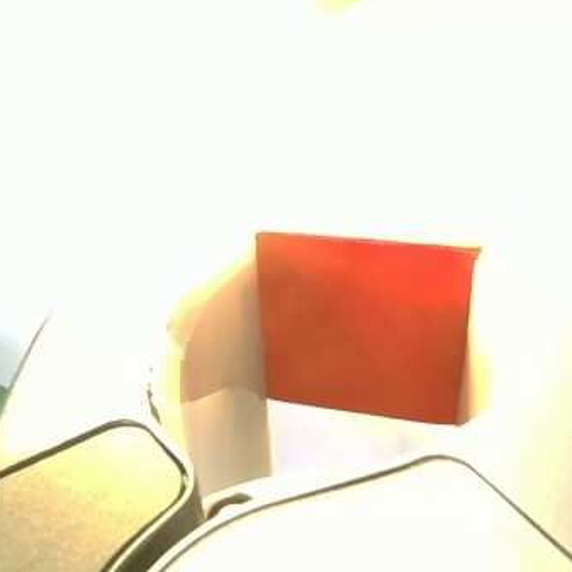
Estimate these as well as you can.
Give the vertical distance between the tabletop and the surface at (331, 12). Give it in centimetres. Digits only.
0.0
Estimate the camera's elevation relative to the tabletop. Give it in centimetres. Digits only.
19.8
